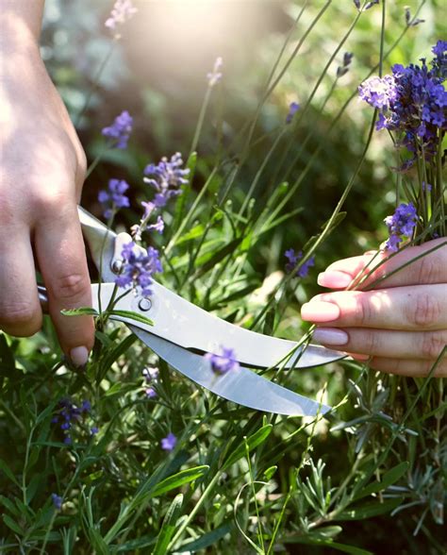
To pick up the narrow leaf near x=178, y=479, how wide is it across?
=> Best guess: 0.5 centimetres.
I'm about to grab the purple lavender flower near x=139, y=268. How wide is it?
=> Roughly 1.6 centimetres.
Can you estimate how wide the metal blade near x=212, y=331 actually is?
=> Somewhere near 1.8 centimetres.
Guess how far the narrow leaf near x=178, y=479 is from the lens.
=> 52.1 centimetres or so.
